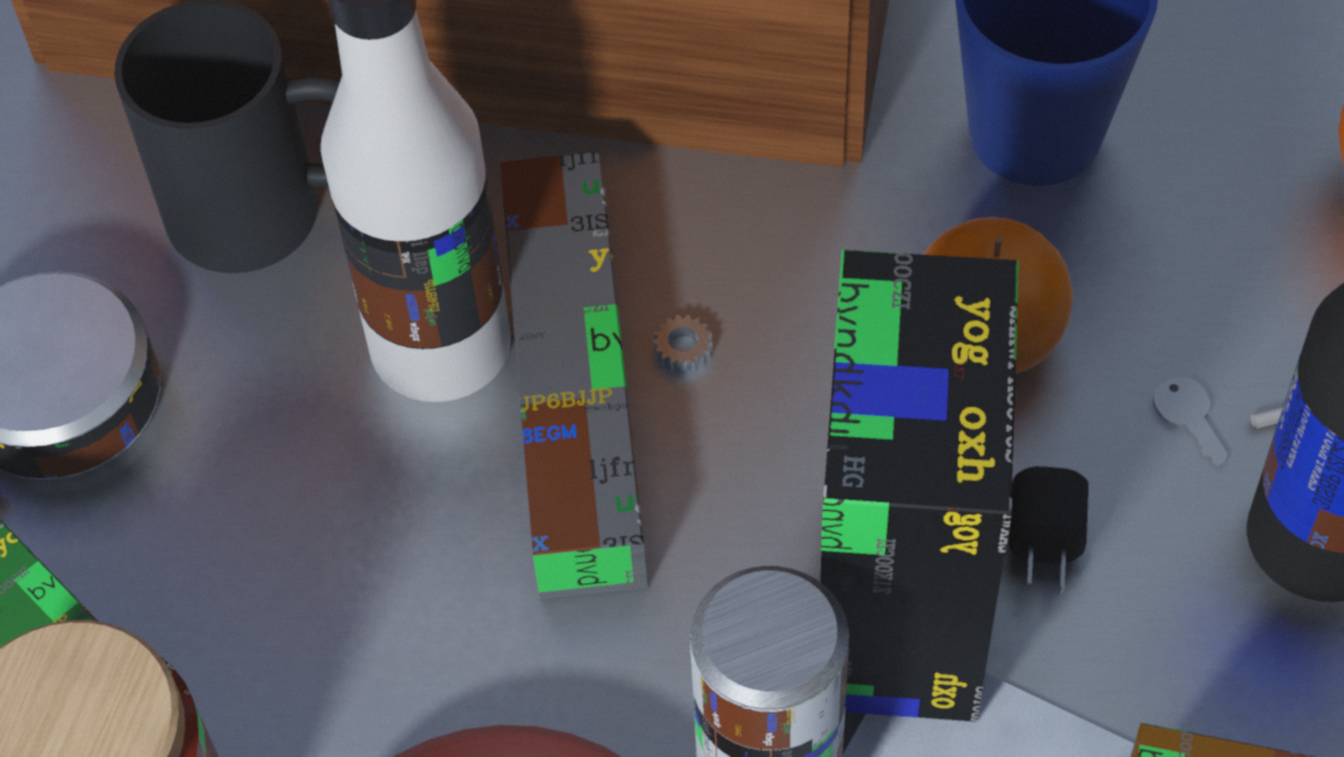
Q: Depth to the box at pixel (571, 378), please.
A: 51.6 centimeters B: 26.3 centimeters C: 101.2 centimeters
A: C: 101.2 centimeters
Q: Work out how far the spot at (801, 565) is from the camera's viewpoint.
A: 71.9 centimeters B: 100.7 centimeters
A: B: 100.7 centimeters
Q: Kindly provide the distance between the mug at pixel (235, 160) and the box at pixel (571, 378).
A: 16.5 centimeters B: 34.9 centimeters C: 73.7 centimeters D: 156.0 centimeters
A: A: 16.5 centimeters
Q: I'm checking: the mug at pixel (235, 160) further than 40 centimeters from the camera?
A: Yes B: No
A: A: Yes
